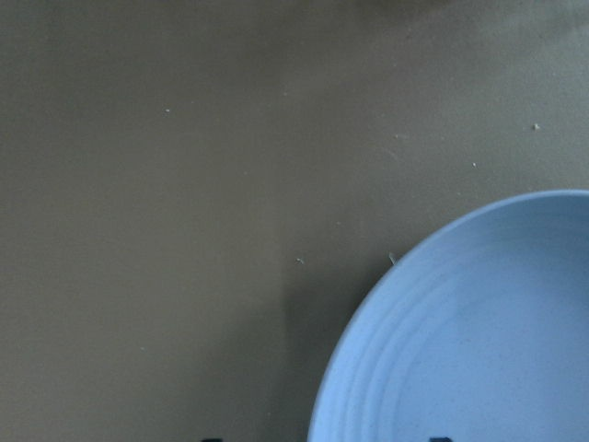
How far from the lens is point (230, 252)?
19.2 cm

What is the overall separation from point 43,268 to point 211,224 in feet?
0.238

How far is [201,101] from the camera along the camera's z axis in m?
0.190

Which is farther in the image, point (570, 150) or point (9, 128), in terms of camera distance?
point (570, 150)

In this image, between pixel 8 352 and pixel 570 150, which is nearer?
pixel 8 352

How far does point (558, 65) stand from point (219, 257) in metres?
0.191

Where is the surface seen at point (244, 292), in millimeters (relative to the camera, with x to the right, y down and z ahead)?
(-23, 31, 193)

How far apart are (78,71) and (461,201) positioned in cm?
18.3

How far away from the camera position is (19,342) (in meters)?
0.181

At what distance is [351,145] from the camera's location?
199 millimetres

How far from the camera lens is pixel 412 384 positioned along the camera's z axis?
7.95 inches

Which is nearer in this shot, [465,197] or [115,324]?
[115,324]

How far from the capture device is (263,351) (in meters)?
0.195

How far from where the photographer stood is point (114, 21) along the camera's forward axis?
18.4 centimetres

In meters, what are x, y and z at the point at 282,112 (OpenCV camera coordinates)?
(-0.006, -0.050, 0.194)

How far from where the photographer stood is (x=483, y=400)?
8.16 inches

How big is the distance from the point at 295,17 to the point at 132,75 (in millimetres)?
77

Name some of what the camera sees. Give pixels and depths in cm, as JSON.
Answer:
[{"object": "blue plate", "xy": [468, 341], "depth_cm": 20.6}]
